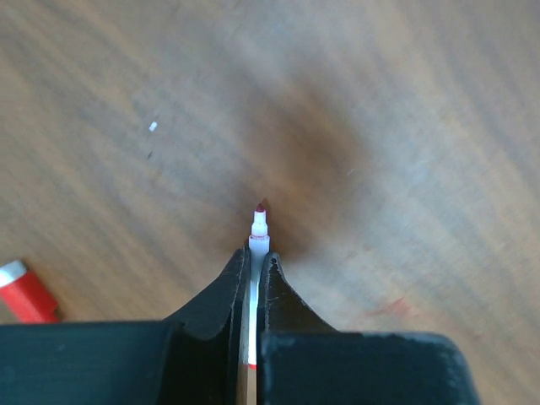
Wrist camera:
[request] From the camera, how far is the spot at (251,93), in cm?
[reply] around 13.0 cm
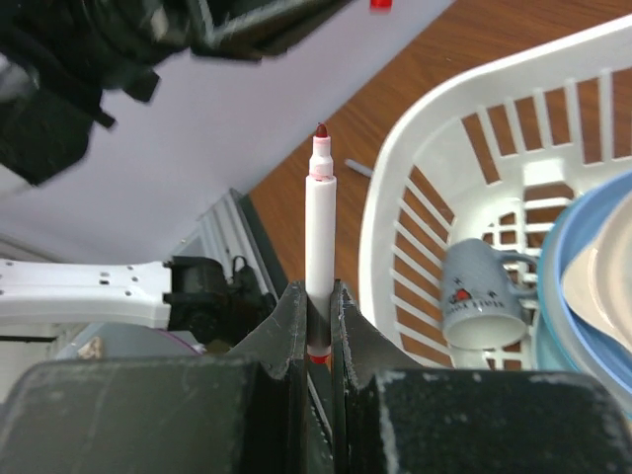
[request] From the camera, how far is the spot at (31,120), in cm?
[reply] around 23.2 cm
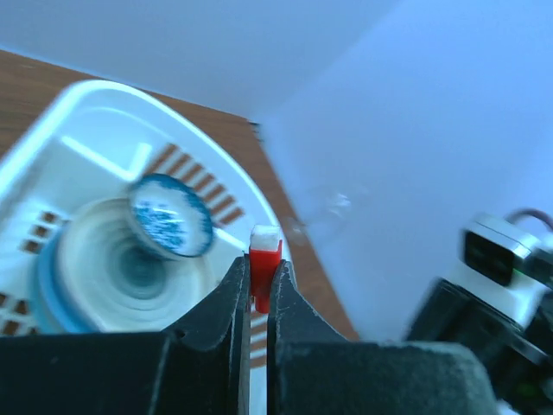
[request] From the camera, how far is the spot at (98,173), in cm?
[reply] around 38.5 cm
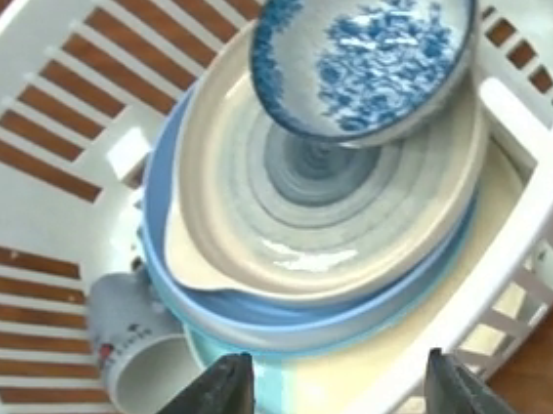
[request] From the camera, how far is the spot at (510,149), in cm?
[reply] around 36.9 cm
